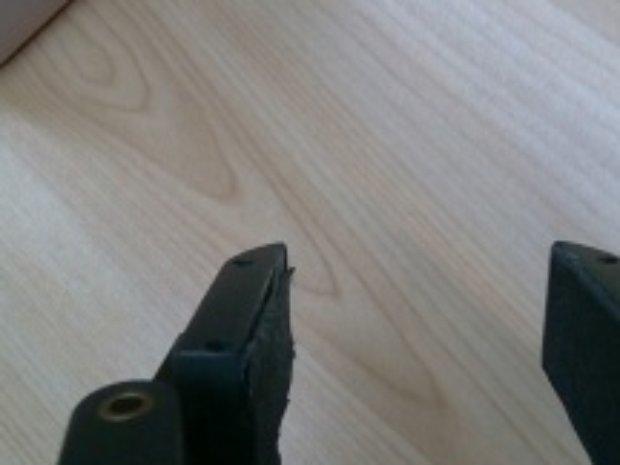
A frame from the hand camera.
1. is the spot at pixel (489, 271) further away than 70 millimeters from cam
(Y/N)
Y
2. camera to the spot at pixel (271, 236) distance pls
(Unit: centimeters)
roughly 17.4 centimeters
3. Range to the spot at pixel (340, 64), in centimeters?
roughly 17.9 centimeters
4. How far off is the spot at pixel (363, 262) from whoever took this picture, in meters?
roughly 0.170 meters
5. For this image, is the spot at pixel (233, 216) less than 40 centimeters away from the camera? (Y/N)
Y
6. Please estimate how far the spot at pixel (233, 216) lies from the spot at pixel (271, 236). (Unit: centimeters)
roughly 1.2 centimeters
